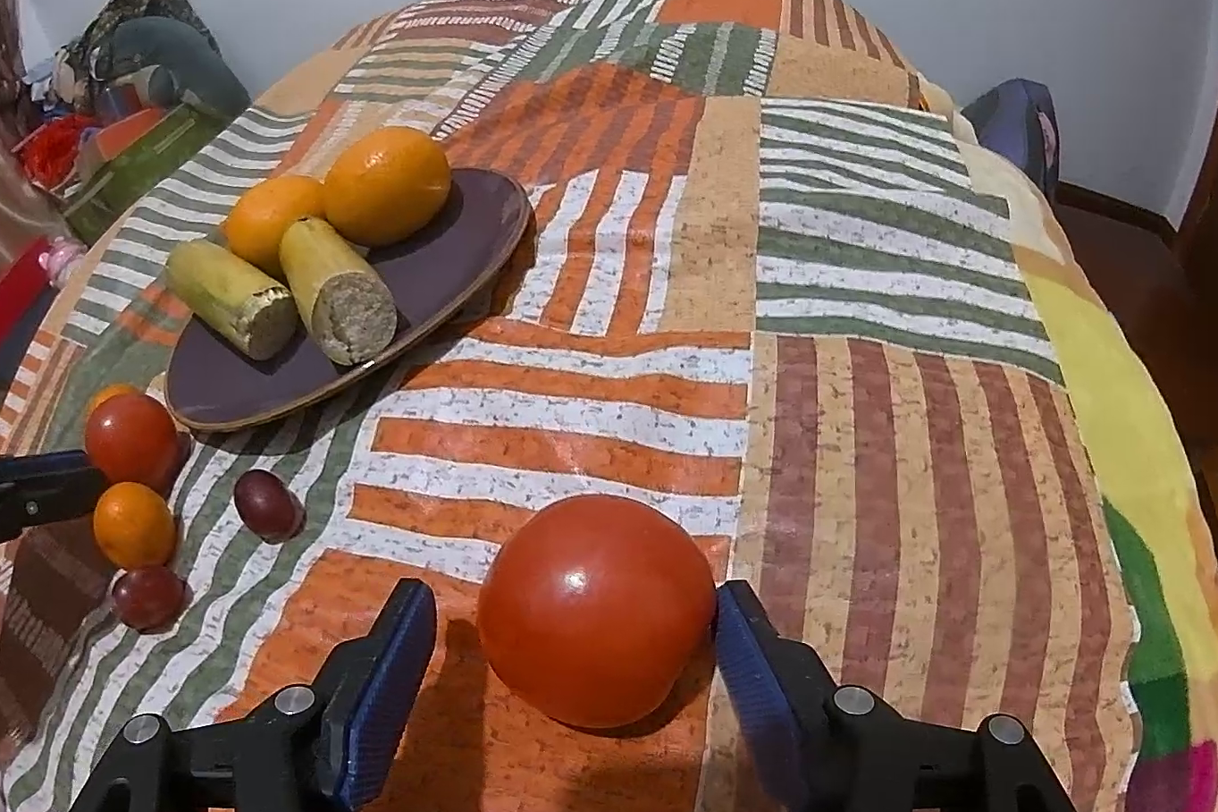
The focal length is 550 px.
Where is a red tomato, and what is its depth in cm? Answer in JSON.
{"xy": [597, 601], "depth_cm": 9.8}
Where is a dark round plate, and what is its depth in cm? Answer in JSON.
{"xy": [458, 254], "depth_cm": 23.1}
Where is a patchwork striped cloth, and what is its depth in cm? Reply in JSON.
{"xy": [781, 315], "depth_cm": 18.1}
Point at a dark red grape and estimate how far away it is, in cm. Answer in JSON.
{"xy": [270, 508], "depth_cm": 15.6}
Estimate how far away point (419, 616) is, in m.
0.104
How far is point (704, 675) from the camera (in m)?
0.119
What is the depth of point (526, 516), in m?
0.150
